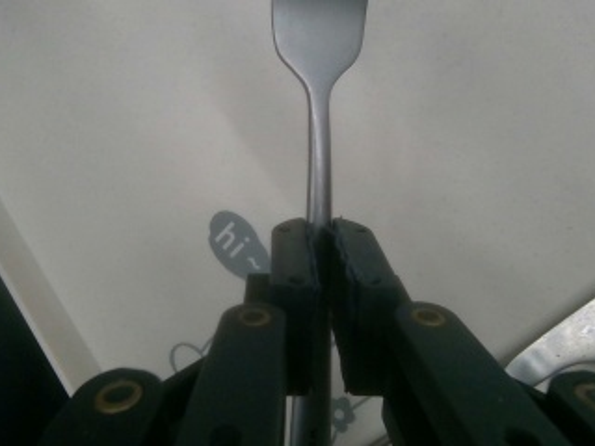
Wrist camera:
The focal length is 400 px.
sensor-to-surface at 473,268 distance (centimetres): 15
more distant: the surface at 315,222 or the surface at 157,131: surface at 157,131
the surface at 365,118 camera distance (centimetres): 16
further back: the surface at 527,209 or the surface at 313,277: surface at 527,209
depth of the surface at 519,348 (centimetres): 14
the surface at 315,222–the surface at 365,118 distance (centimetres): 6
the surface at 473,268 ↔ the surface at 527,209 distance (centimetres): 3
